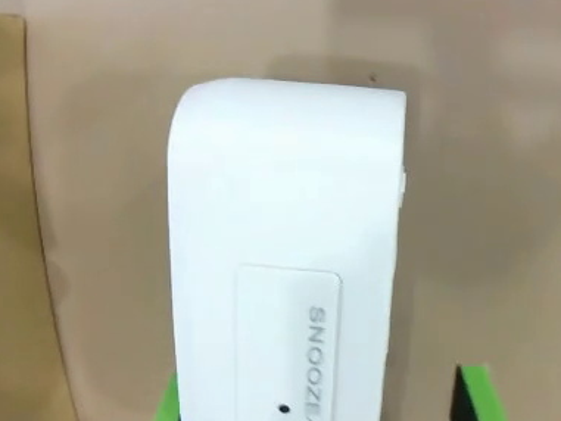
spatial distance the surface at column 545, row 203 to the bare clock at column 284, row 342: 10 centimetres
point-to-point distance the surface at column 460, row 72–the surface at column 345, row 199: 8 centimetres
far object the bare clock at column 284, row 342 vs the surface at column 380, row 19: the surface at column 380, row 19
